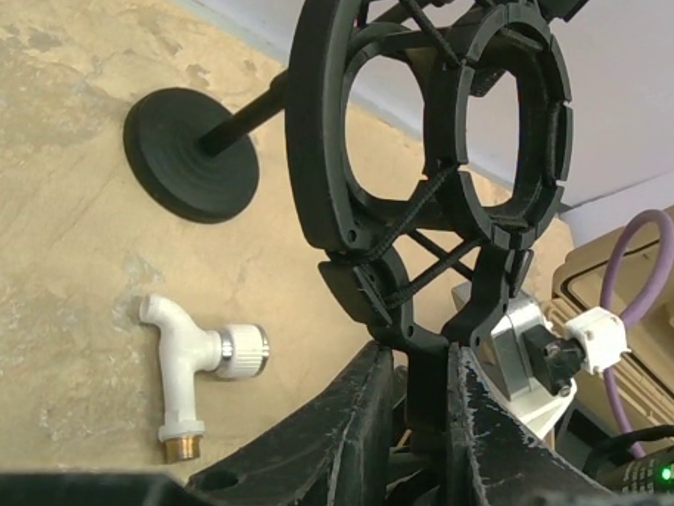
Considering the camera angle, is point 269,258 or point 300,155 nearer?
point 300,155

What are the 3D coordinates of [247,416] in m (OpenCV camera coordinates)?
(-0.063, 0.119, 0.478)

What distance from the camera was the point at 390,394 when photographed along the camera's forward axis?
13.1 cm

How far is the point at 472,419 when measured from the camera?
93 mm

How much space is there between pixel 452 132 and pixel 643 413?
1.879ft

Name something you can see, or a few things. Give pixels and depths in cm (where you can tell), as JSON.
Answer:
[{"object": "white pipe fitting", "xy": [195, 357], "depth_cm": 44.0}, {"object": "empty ring shock mount", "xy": [431, 114]}]

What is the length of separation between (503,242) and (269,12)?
1.758 ft

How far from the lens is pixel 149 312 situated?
43.8 centimetres

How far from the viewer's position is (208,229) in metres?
0.512

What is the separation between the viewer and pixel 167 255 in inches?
18.88

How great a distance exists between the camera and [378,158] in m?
0.708

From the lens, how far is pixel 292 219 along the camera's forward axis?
579mm

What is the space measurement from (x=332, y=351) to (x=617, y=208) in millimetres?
671

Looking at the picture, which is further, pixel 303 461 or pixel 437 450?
pixel 437 450

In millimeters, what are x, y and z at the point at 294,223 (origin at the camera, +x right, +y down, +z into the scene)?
(-35, -26, 579)

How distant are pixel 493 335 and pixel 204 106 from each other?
1.199 feet

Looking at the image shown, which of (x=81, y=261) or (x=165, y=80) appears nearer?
(x=81, y=261)

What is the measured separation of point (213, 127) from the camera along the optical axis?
1.726ft
